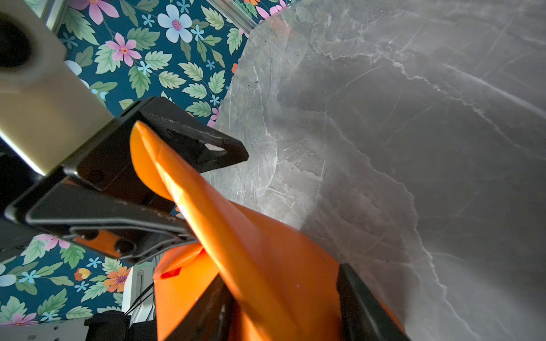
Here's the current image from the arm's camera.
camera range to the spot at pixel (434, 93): 0.169 m
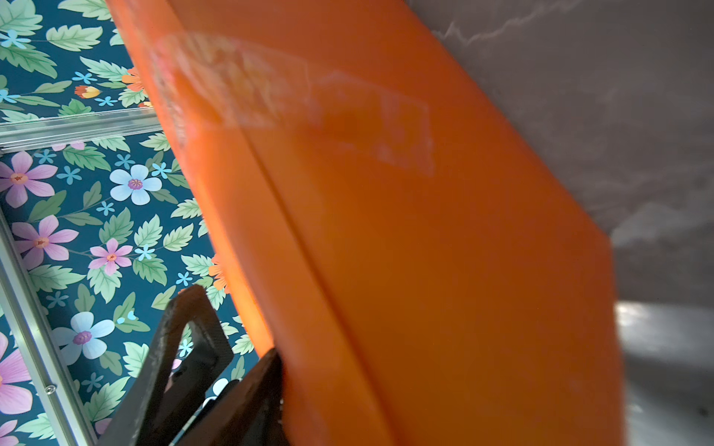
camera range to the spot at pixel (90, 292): 0.501 m
